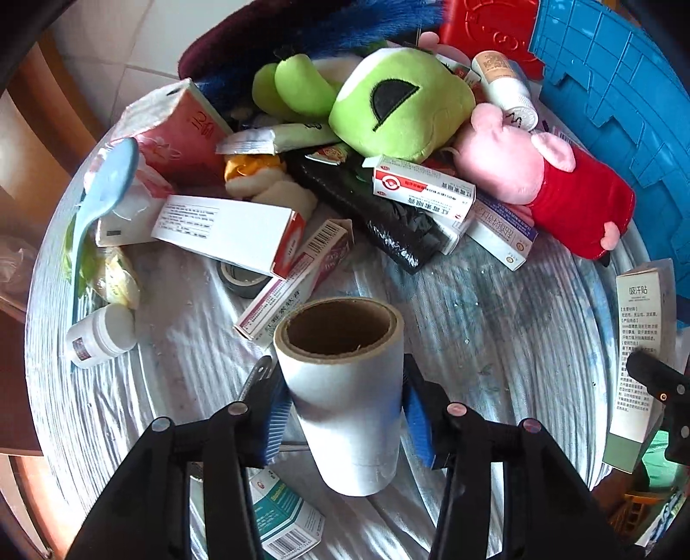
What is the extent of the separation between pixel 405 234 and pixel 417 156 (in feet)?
0.216

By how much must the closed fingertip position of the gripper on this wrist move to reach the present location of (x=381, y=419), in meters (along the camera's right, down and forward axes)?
(0.014, 0.016, -0.040)

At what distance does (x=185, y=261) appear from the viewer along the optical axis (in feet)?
0.649

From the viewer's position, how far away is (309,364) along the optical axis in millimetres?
79

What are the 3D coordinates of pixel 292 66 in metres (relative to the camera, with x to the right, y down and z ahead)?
(-0.046, -0.195, 0.173)

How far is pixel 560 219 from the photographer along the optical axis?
0.179 meters

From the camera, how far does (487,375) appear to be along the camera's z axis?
16.0 cm

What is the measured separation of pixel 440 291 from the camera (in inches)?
7.26

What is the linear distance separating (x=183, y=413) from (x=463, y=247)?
0.817 ft

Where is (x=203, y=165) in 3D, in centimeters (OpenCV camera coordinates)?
(-13.7, -11.7, 21.2)

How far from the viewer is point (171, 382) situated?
0.159 meters

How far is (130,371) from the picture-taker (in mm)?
163

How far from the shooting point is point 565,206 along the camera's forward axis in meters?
0.166

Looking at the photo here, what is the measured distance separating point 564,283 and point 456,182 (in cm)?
14.2

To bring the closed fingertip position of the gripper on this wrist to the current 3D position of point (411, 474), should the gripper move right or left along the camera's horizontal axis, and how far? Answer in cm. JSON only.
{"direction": "right", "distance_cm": 4.2}

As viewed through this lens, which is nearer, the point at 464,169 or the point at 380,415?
the point at 380,415

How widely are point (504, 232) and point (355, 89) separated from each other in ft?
0.541

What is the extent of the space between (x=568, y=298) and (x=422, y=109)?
0.205 metres

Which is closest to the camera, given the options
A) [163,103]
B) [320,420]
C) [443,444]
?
[443,444]

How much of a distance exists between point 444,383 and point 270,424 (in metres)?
0.126

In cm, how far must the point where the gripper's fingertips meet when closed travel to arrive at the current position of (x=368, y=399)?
4.7

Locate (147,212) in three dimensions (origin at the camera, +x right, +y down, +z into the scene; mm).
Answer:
(-172, -64, 179)

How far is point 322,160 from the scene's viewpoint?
205mm

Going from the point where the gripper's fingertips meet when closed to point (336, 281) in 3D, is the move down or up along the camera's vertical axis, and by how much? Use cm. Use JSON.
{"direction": "up", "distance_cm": 3.8}

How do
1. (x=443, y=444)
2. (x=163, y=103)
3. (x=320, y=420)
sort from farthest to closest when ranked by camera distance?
(x=163, y=103) > (x=320, y=420) > (x=443, y=444)

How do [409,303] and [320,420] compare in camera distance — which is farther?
[409,303]
